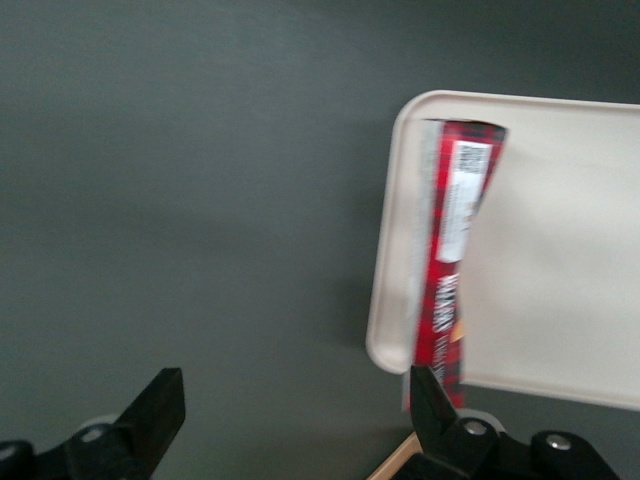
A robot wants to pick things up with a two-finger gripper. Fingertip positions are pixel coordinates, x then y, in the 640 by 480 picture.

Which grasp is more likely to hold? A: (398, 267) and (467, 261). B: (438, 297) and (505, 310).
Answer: A

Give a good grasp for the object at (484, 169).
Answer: [[399, 262], [469, 268]]

